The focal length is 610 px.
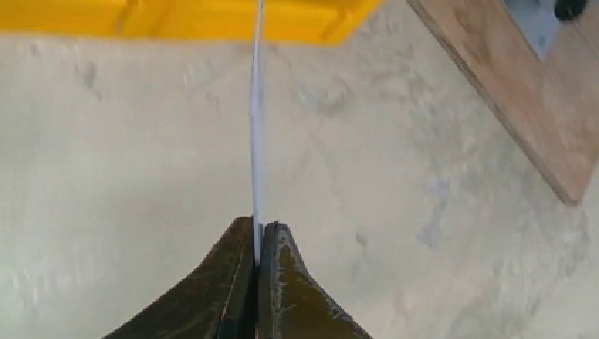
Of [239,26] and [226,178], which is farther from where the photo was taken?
[226,178]

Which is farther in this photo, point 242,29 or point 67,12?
point 242,29

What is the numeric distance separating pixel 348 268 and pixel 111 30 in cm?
24.7

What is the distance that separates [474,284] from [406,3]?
0.261 metres

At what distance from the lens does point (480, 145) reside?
1.673 ft

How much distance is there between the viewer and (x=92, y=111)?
0.298 meters

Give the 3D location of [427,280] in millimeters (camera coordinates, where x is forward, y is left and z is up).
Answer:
(498, -103, -88)

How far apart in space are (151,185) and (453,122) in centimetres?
25.7

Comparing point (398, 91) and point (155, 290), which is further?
point (398, 91)

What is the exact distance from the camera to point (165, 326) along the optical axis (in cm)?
8.3

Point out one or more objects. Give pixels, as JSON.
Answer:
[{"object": "thin pale credit card", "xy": [256, 142]}]

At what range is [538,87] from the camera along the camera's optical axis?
529mm

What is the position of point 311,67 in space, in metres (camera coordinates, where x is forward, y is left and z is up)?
(0.379, -0.007, 0.064)

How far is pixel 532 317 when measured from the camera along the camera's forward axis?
0.623 meters

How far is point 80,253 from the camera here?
12.13 inches

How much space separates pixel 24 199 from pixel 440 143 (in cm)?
30.7

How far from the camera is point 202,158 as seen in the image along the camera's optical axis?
343 millimetres

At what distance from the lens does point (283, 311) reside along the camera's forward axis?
0.297 feet
